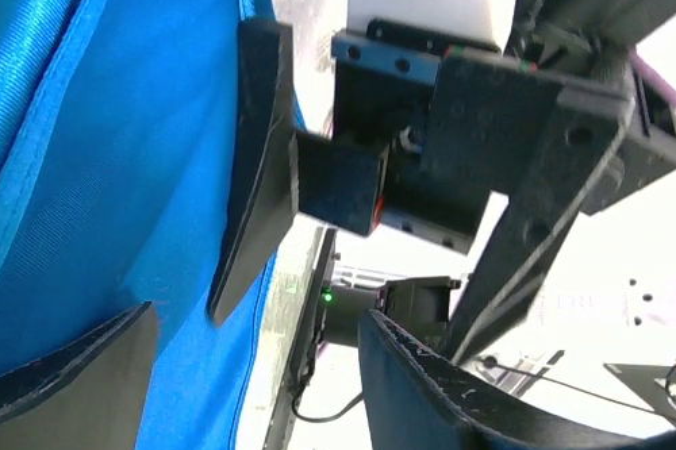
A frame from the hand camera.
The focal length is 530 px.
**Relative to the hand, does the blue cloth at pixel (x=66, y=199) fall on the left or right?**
From what I can see, left.

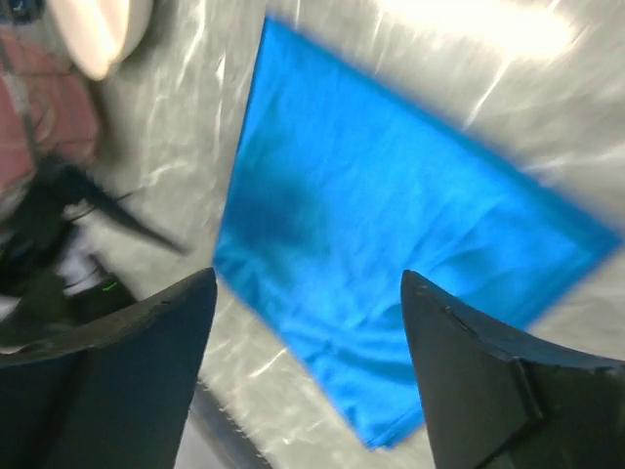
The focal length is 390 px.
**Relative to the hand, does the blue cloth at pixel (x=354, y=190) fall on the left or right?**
From what I can see, right.

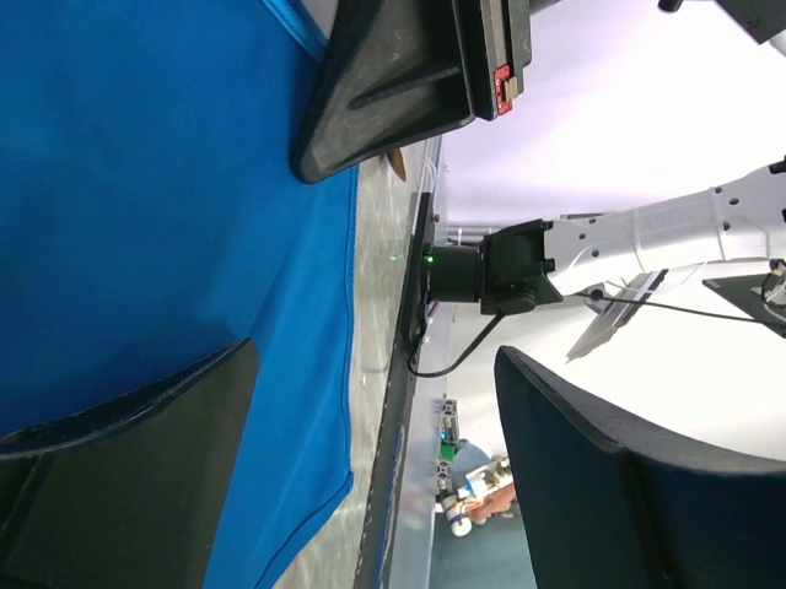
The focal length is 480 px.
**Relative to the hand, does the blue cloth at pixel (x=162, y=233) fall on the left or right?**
From what I can see, left.

